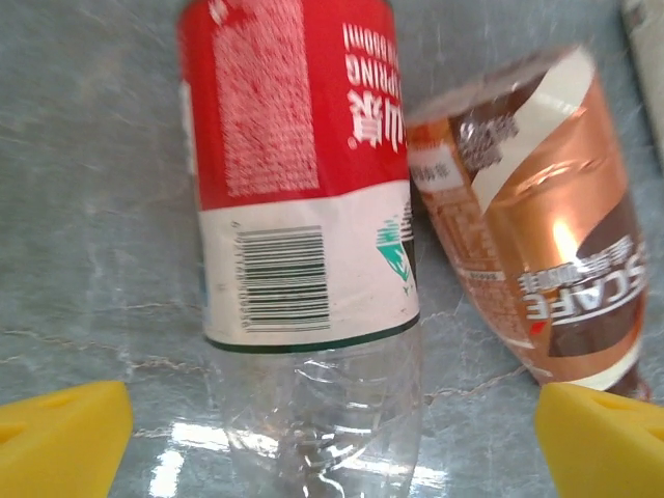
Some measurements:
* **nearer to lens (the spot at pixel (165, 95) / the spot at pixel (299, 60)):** The spot at pixel (299, 60).
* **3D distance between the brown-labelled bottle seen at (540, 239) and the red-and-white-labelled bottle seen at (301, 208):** 7 centimetres.
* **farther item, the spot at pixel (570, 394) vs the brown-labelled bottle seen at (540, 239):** The brown-labelled bottle seen at (540, 239).
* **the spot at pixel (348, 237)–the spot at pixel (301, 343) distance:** 3 centimetres.
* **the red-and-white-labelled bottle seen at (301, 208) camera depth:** 10 centimetres.
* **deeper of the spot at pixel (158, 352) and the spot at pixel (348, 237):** The spot at pixel (158, 352).
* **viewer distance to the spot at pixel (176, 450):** 15 centimetres.
